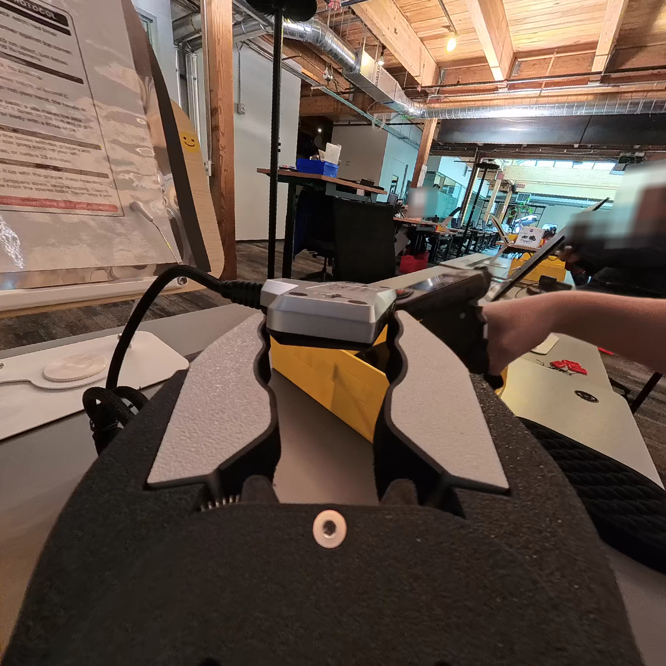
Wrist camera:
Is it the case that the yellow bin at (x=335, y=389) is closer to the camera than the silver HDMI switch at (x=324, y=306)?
no
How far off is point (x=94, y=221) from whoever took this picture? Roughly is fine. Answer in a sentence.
The depth of point (x=94, y=221) is 11 in.
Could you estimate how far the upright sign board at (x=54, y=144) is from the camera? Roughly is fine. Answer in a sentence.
Judging by eye, the upright sign board at (x=54, y=144) is 10 in from the camera.
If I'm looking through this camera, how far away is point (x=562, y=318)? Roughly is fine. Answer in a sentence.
Point (x=562, y=318) sits 11 in from the camera.
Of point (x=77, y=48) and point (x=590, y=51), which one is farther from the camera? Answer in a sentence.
Given point (x=590, y=51) and point (x=77, y=48), the farther one from the lens is point (x=590, y=51).
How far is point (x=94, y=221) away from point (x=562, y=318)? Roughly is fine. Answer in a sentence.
As the crow flies, point (x=94, y=221) to point (x=562, y=318) is 19 in.
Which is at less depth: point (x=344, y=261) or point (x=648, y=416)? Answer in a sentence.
From the camera's viewpoint, the closer of point (x=344, y=261) and point (x=648, y=416) is point (x=344, y=261).
